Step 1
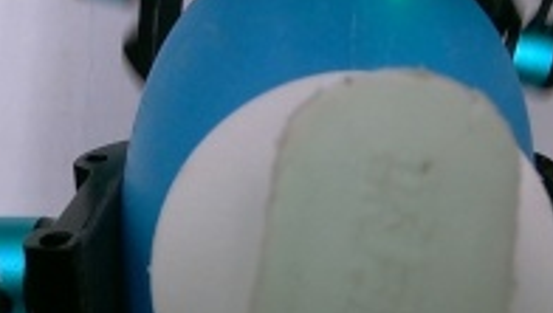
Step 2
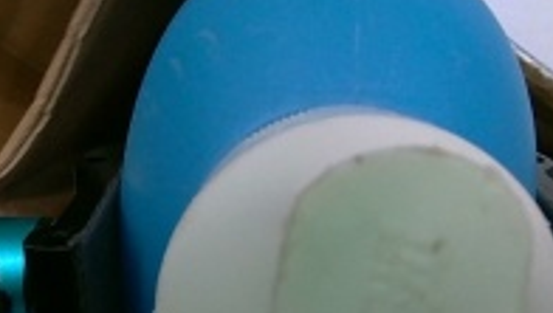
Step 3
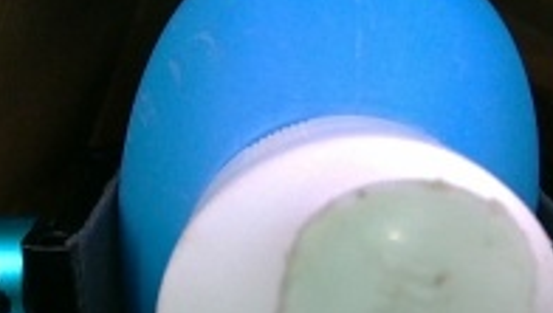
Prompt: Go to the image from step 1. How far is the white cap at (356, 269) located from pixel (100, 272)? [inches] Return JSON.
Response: {"answer_in": 1.5}

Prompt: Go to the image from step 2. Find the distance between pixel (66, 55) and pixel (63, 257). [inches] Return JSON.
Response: {"answer_in": 2.7}

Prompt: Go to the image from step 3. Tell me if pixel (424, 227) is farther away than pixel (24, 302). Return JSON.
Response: {"answer": false}

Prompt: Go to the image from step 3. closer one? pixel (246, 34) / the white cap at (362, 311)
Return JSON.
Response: {"answer": "white cap at (362, 311)"}

